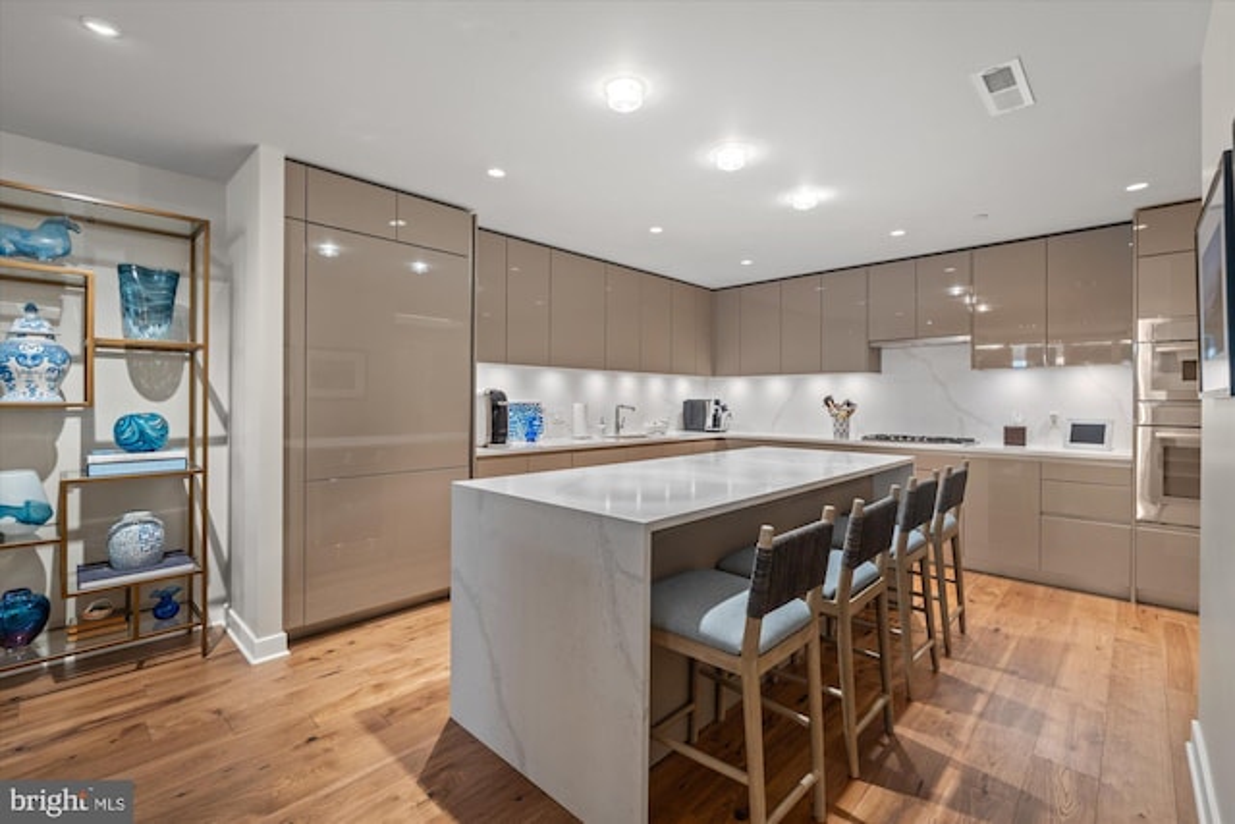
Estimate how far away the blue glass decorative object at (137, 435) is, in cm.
276.4
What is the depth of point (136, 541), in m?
2.684
